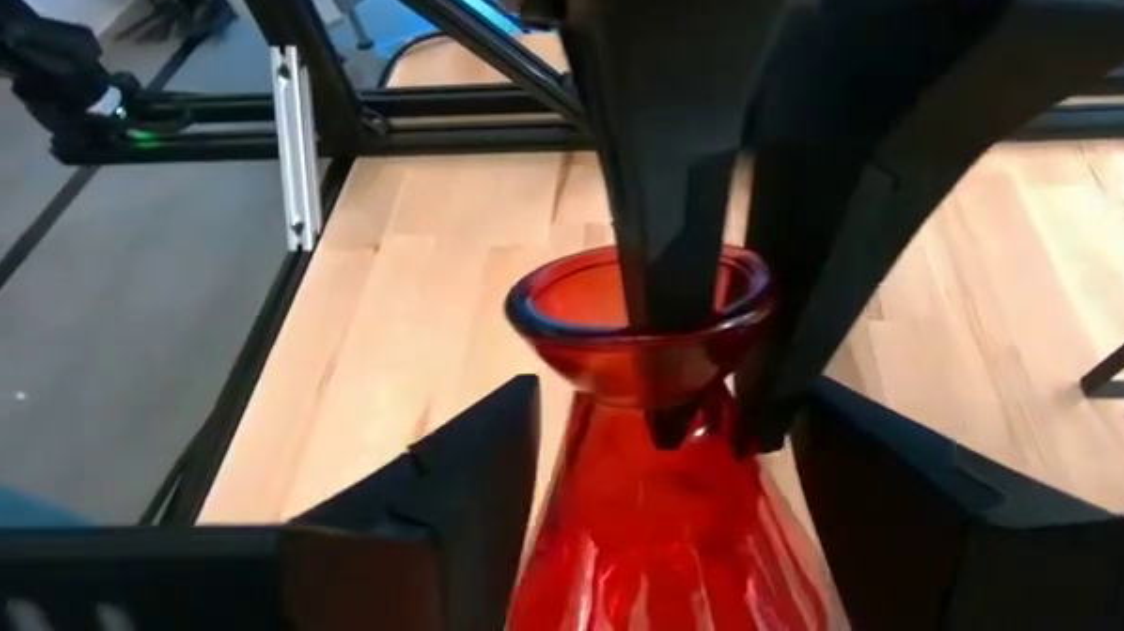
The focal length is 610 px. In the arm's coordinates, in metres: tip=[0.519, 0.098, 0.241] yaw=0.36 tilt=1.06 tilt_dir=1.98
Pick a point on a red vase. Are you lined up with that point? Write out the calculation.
Red vase: at (673, 547)
Going straight down, the gripper lands at: (666, 397)
Offset right in the image ~ 0.000 m
Offset up in the image ~ -0.023 m
Image right, in the arm's axes = (cos(yaw), sin(yaw)) = (cos(0.36), sin(0.36)) = (0.936, 0.352)
Image up, in the arm's axes = (-sin(yaw), cos(yaw)) = (-0.352, 0.936)
Move = offset right * image right + offset up * image up = 0.000 * (0.936, 0.352) + (-0.023) * (-0.352, 0.936) = (0.008, -0.022) m
Goal = tip + move = (0.519, 0.098) + (0.008, -0.022) = (0.527, 0.076) m
Length of the move = sqrt(0.008**2 + (-0.022)**2) = 0.023 m
Lined up (within 0.02 m)? 0.023 >= 0.02, so no
